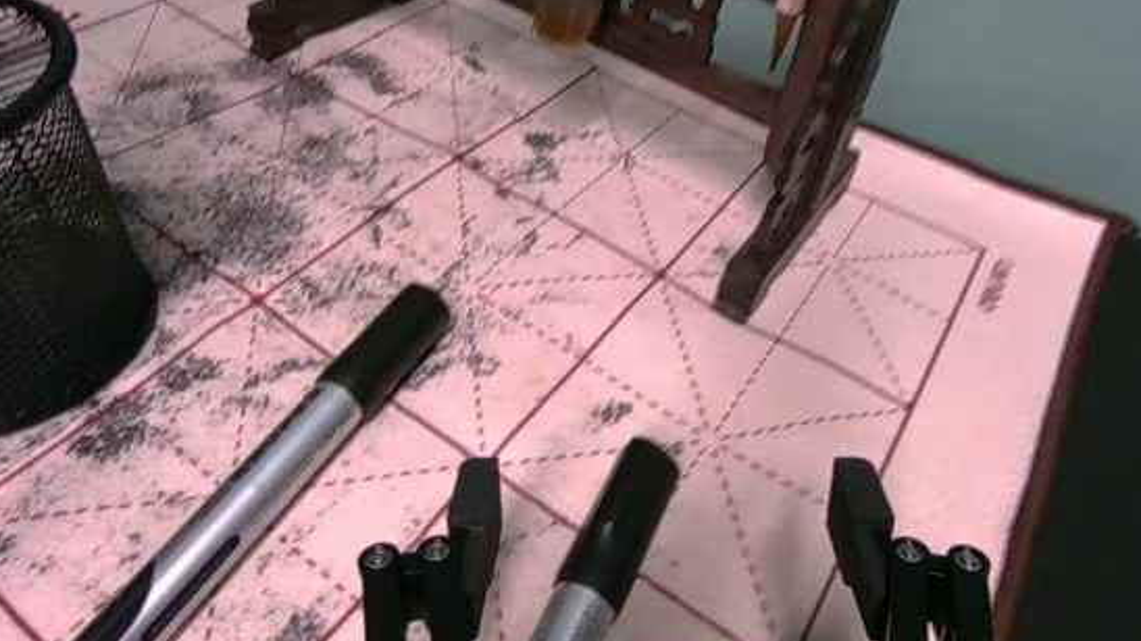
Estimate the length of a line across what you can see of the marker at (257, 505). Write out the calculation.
Real size ≈ 1.6 cm
Edge pixels: (228, 478), (274, 521)
Size in pixels = √((274 − 228)² + (521 − 478)²) = 63 px
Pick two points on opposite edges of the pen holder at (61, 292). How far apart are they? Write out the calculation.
Real size ≈ 11.2 cm
Edge pixels: (61, 19), (61, 411)
Size in pixels = 411 − 19 = 392 px
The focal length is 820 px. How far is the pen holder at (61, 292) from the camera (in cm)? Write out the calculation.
Depth = focal length × real size / size in pixels = 820 × 11.2 / 392 = 23.4 cm
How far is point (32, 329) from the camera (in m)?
0.220
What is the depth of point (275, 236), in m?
0.300
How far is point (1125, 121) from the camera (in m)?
0.355
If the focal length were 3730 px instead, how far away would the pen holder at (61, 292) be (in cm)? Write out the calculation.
Depth = focal length × real size / size in pixels = 3730 × 11.2 / 392 = 106.6 cm
